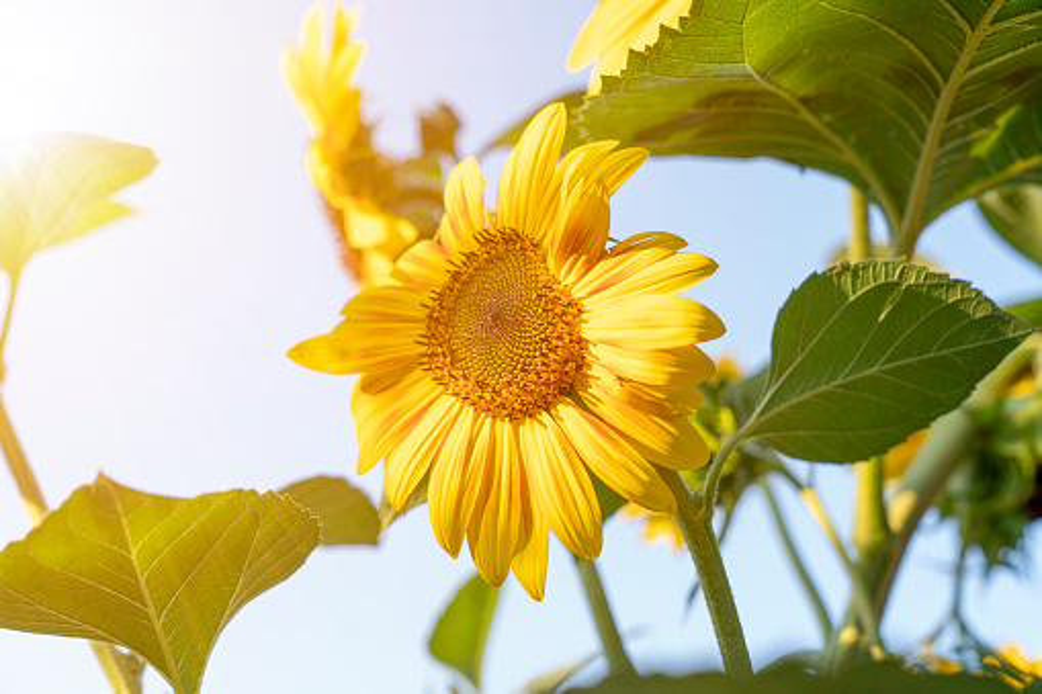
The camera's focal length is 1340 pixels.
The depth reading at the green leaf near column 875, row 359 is 44.8 cm.
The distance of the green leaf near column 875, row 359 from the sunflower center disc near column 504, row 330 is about 12.4 cm.
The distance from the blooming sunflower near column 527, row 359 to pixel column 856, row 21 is 16.3 cm.
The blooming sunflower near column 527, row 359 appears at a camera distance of 44.2 cm.
